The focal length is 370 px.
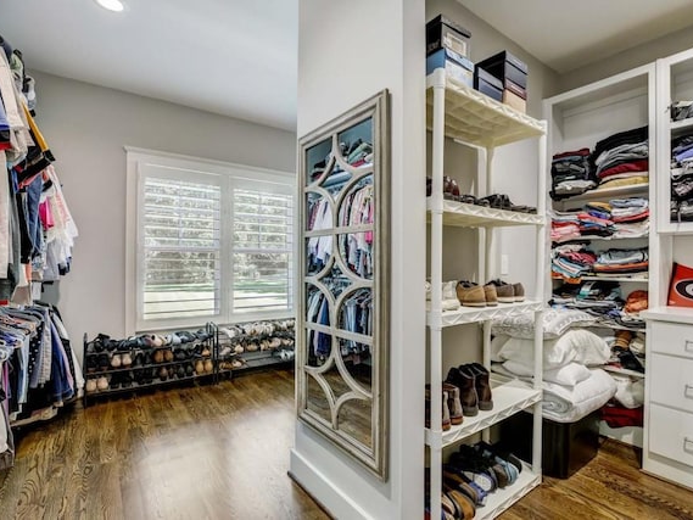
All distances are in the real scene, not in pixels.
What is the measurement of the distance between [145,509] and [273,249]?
2.89m

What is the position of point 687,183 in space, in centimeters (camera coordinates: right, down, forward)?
(198, -44, 207)

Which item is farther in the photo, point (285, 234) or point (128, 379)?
point (285, 234)

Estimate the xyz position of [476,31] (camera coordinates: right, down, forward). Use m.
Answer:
(0.76, -1.32, 2.10)

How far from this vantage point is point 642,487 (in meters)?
1.88

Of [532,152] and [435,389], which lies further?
[532,152]

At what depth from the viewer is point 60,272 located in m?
2.84

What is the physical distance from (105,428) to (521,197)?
332cm

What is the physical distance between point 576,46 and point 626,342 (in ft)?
6.53

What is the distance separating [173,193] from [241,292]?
125 cm

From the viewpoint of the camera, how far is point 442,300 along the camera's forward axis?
1552mm

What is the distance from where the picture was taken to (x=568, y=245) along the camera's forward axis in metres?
2.64

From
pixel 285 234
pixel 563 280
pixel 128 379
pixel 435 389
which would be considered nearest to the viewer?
pixel 435 389

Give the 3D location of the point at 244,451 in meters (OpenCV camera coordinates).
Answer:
(-0.64, 1.20, 2.31)

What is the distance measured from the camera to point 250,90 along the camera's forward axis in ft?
11.2

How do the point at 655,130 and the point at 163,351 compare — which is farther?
the point at 163,351

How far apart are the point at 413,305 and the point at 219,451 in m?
1.72

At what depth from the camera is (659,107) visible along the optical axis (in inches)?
84.3

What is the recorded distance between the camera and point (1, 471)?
2.09 metres

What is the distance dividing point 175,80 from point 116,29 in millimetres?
710

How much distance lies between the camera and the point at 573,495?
182cm

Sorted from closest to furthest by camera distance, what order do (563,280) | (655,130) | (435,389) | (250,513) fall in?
(435,389) → (250,513) → (655,130) → (563,280)

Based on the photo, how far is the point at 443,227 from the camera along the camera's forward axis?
1951 mm
